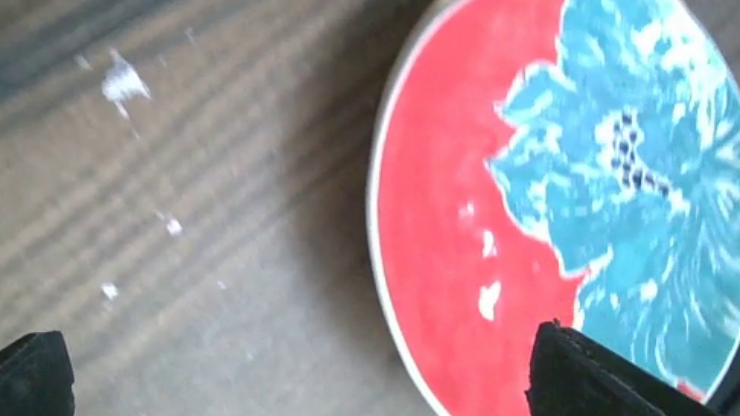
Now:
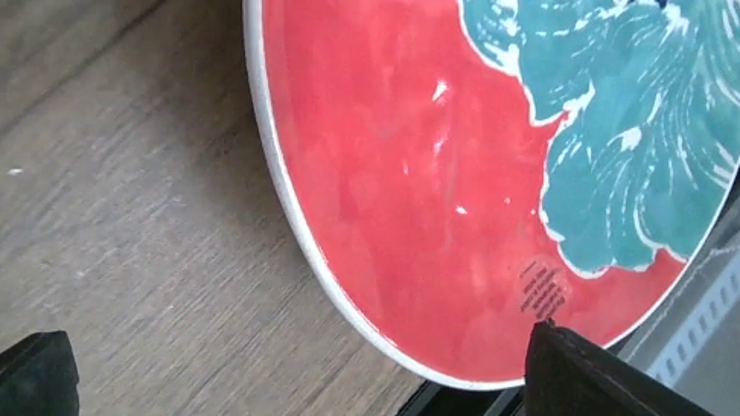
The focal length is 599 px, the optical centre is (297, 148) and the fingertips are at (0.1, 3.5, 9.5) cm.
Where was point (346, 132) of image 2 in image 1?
[426, 273]
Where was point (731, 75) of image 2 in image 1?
[732, 246]
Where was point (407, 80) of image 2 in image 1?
[467, 240]
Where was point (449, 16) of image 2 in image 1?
[496, 199]
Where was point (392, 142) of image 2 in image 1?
[458, 282]
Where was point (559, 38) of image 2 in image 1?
[580, 215]
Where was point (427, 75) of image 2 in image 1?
[481, 238]
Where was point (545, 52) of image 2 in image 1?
[569, 225]
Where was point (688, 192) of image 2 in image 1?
[703, 339]
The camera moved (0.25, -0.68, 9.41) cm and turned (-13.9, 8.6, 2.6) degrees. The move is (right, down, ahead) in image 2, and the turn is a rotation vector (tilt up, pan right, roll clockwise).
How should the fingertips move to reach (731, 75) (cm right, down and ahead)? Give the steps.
Match in image 1: (732, 246)
Lens distortion: small
Corrected for the turn = (732, 246) rotated by (13.9, -8.6, -2.6) degrees = (606, 81)
Disparity in x = 606 - 731 = -125 px
Pixels from centre = 606 - 297 = 309 px
Depth = (focal length * move right - pixels from centre * move ahead) / disparity = (599 * 0.25 - 309 * 9.41) / (-125) = (149.75 - 2907.69) / (-125) = -2757.94 / (-125) = 22.1 cm
Right of the camera ≈ 16.3 cm
Down from the camera ≈ -2.7 cm
Offset = (right, down, depth) - fingertips = (16.3, -2.7, 22.1) - (0.1, 3.5, 9.5) = (16.2, -6.2, 12.6) cm
Would closing now pinch that exact spot? no
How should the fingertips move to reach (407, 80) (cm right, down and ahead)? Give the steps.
Match in image 1: (467, 240)
Lens distortion: small
Corrected for the turn = (467, 240) rotated by (13.9, -8.6, -2.6) degrees = (373, 88)
Disparity in x = 373 - 407 = -34 px
Pixels from centre = 373 - 297 = 76 px
Depth = (focal length * move right - pixels from centre * move ahead) / disparity = (599 * 0.25 - 76 * 9.41) / (-34) = (149.75 - 715.16) / (-34) = -565.41 / (-34) = 16.6 cm
Right of the camera = (x - centre x) * depth / focal length = (407 - 297) * 16.6 / 599 = 3.0 cm
Down from the camera = (y - centre y) * depth / focal length = (80 - 148) * 16.6 / 599 = -1.9 cm
Offset = (right, down, depth) - fingertips = (3.0, -1.9, 16.6) - (0.1, 3.5, 9.5) = (2.9, -5.4, 7.1) cm
Would closing now pinch that exact spot? no
